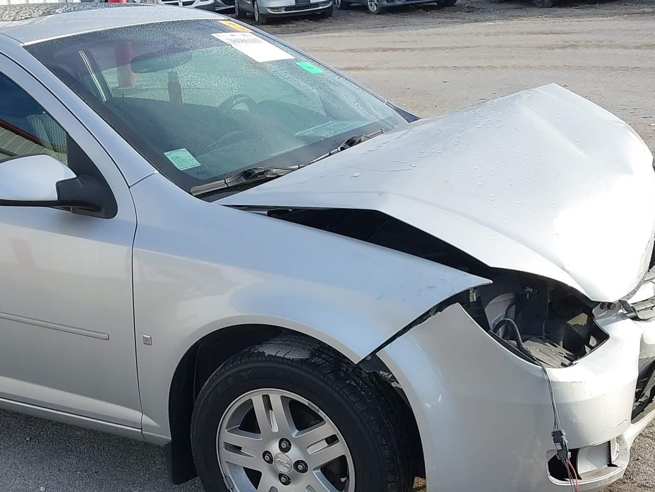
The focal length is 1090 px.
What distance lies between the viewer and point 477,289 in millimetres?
3177

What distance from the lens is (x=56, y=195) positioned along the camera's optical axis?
3496 millimetres

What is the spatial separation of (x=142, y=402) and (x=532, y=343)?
1.31 m

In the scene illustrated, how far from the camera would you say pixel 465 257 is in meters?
3.20

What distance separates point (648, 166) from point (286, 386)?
1.72m

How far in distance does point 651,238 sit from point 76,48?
2.16 metres

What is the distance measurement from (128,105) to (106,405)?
105cm

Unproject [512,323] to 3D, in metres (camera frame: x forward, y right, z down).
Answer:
(3.24, 0.54, 0.23)

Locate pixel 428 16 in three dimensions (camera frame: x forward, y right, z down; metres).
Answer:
(22.06, 1.97, -4.48)

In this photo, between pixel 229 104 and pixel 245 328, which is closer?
pixel 245 328

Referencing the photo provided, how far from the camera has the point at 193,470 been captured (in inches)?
146

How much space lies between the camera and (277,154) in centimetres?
391

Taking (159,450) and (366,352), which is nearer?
(366,352)

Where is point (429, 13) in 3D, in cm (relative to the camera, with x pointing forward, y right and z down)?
(2256, 203, -464)

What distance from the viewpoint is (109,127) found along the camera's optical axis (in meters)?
3.68

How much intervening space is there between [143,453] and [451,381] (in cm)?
172

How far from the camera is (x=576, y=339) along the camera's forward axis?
332 centimetres

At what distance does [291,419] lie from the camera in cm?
335

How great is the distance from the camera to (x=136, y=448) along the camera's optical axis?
4377mm

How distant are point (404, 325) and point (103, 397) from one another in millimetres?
1211
